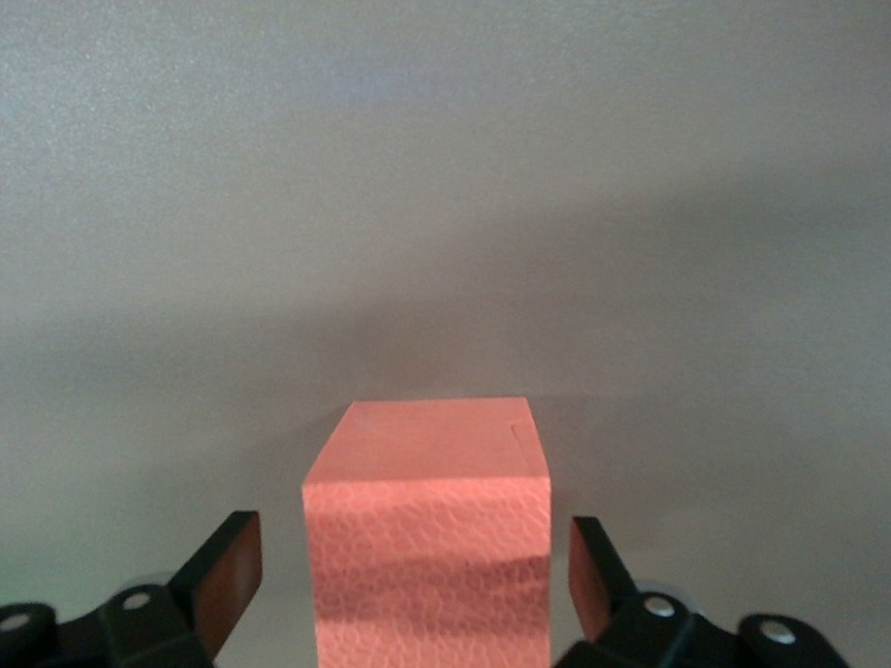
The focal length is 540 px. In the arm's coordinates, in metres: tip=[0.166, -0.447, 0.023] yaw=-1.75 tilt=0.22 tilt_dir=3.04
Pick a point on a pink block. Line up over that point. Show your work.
Pink block: at (428, 493)
Spot straight below the gripper: (415, 543)
Gap right in the picture ≈ 0.005 m
Gap up in the picture ≈ 0.034 m
Picture right, in the arm's axes = (cos(yaw), sin(yaw)) = (cos(-1.75), sin(-1.75)) = (-0.178, -0.984)
Picture up, in the arm's axes = (-sin(yaw), cos(yaw)) = (0.984, -0.178)
Move = gap right × picture right + gap up × picture up = 0.005 × (-0.178, -0.984) + 0.034 × (0.984, -0.178) = (0.033, -0.011) m
New position = tip + move = (0.166, -0.447) + (0.033, -0.011) = (0.199, -0.458) m
Distance to move = √(0.033² + (-0.011)²) = 0.035 m
Lined up before the move (within 0.02 m)? 0.035 ≥ 0.02, so no
